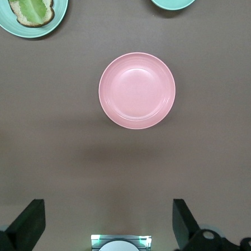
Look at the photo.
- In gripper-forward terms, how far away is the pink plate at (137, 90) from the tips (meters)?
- about 0.426 m
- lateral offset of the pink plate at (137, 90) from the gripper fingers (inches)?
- right 1.9 in
